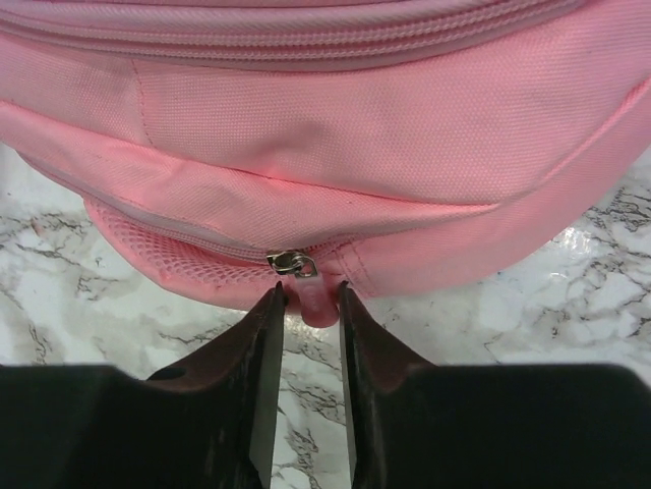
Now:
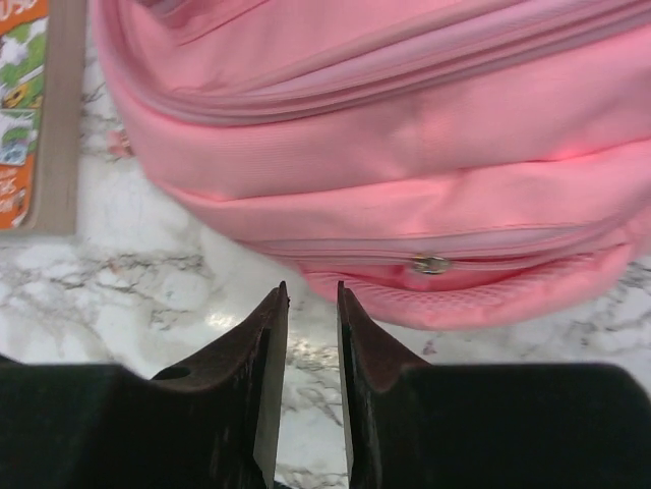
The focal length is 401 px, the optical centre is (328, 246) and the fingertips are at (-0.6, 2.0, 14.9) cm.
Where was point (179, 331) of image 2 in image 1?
[108, 302]
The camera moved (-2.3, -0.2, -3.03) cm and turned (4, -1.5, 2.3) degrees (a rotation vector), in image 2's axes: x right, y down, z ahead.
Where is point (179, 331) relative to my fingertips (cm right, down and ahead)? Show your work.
In image 1: (108, 302)
Lens distortion: small
Corrected for the turn = (108, 302) rotated by (-4, 1.5, -2.3) degrees = (122, 338)
Parallax in x = 122 - 179 = -57 px
Pixels from centre = 122 - 328 = -206 px
Depth = (focal length * move right - pixels from centre * move ahead) / parallax = (401 * (-2.3) - (-206) * (-3.03)) / (-57) = (-922.3 - 624.18) / (-57) = -1546.48 / (-57) = 27.1 cm
Right of the camera = (x - centre x) * depth / focal length = (179 - 328) * 27.1 / 401 = -10.1 cm
Down from the camera = (y - centre y) * depth / focal length = (331 - 246) * 27.1 / 401 = 5.7 cm
Offset = (right, down, depth) - fingertips = (-10.1, 5.7, 27.1) - (-0.6, 2.0, 14.9) = (-9.5, 3.7, 12.2) cm
Between the fingers? no
